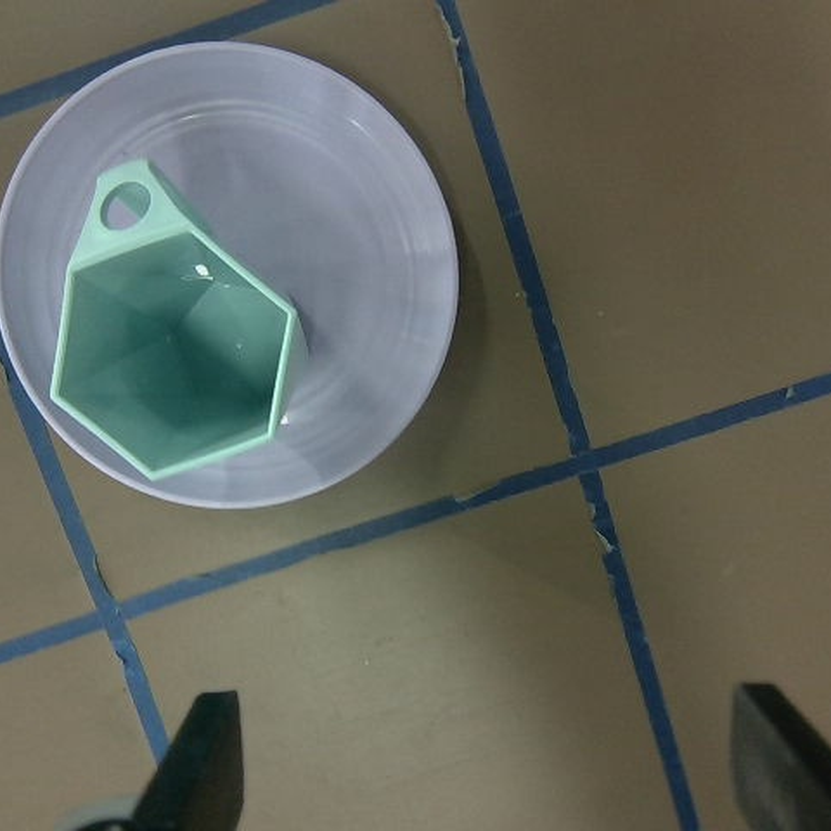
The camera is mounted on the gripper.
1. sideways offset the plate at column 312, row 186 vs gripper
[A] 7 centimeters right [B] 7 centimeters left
[B] 7 centimeters left
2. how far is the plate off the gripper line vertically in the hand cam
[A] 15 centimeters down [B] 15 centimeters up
[B] 15 centimeters up
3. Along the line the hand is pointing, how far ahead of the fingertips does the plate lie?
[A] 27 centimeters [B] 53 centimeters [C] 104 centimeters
[A] 27 centimeters
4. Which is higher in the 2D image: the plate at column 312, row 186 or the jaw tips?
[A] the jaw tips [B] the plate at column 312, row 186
[B] the plate at column 312, row 186
